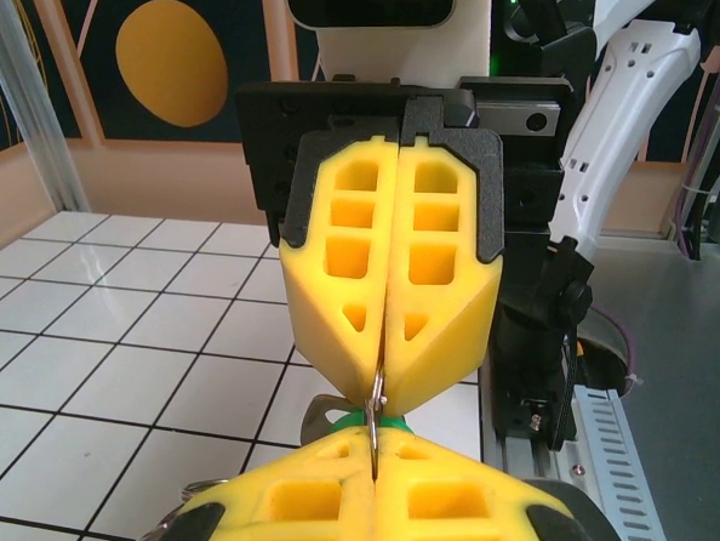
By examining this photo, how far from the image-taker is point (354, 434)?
0.086 m

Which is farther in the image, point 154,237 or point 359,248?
point 154,237

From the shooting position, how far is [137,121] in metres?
0.785

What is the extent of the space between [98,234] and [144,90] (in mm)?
238

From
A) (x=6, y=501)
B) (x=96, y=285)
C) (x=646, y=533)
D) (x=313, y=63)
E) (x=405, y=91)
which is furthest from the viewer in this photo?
(x=313, y=63)

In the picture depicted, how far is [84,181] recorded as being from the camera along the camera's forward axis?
0.863m

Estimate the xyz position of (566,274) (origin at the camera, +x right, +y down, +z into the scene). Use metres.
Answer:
(0.169, 0.004, 0.389)

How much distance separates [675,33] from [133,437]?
562 millimetres

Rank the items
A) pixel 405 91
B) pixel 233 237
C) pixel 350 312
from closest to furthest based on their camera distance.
pixel 350 312
pixel 405 91
pixel 233 237

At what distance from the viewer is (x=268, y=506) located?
0.068 metres

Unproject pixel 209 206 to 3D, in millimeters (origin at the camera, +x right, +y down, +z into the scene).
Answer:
(-262, -110, 837)

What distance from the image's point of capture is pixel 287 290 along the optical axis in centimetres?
11.2

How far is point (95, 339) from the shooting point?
545 mm

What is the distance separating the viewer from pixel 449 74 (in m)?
0.144

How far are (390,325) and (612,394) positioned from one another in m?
0.448

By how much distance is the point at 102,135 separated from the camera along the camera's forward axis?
0.809 meters

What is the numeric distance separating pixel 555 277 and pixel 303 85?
1.030ft

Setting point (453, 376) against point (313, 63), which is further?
point (313, 63)

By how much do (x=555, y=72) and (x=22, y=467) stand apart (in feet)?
1.636

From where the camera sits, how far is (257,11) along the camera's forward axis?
664 mm

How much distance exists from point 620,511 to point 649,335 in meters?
0.237

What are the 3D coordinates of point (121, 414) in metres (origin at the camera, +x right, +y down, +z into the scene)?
(-0.227, 0.137, 0.453)

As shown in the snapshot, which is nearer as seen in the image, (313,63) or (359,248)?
(359,248)
